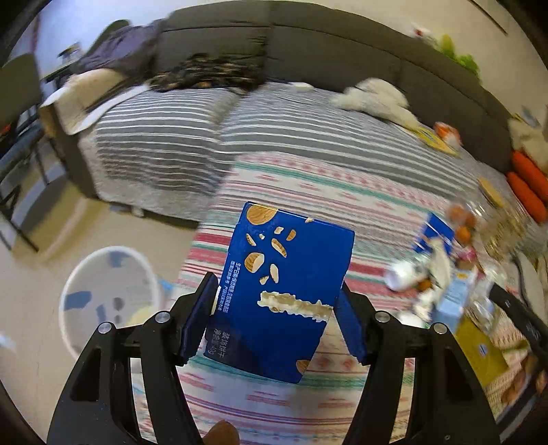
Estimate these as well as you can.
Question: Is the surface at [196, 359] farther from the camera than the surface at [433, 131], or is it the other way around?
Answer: surface at [433, 131]

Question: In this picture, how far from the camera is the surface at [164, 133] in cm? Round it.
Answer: 42

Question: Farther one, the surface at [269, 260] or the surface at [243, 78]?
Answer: surface at [243, 78]

